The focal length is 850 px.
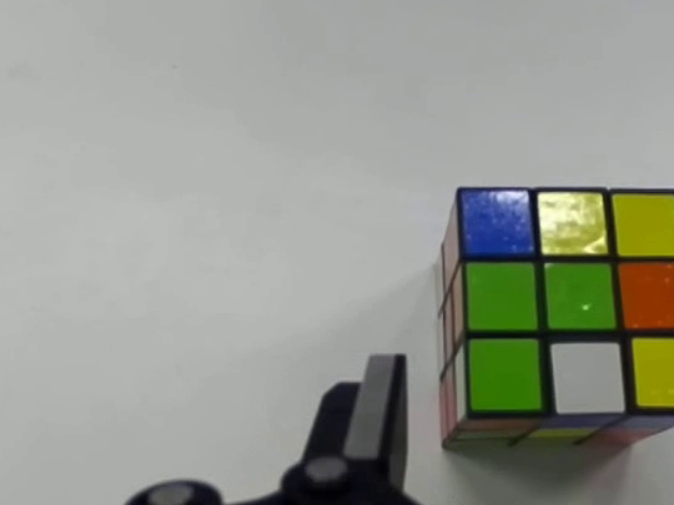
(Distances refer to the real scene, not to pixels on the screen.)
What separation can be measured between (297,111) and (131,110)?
4.7 cm

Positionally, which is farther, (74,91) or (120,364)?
(74,91)

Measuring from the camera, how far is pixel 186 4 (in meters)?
0.272

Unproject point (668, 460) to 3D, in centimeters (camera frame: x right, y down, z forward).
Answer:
(9.0, 5.7, 22.1)

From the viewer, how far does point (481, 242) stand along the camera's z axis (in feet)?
0.614

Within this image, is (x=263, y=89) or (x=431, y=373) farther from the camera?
(x=263, y=89)

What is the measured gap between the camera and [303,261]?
0.243 metres

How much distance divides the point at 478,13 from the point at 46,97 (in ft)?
0.430

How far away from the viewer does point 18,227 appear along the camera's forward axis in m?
0.248

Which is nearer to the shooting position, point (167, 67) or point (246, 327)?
point (246, 327)

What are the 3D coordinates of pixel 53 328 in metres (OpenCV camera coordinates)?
(-0.074, 0.021, 0.238)

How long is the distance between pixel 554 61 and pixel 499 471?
12.9 cm

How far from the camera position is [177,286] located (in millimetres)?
241

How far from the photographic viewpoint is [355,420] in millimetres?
134

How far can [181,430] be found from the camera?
0.227m

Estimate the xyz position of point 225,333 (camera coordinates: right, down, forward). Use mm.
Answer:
(-29, 22, 236)

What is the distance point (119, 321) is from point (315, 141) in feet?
0.245

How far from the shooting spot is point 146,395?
231mm

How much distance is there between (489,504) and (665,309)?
0.073 meters

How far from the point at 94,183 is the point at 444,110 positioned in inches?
4.05

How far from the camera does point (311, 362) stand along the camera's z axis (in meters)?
0.233
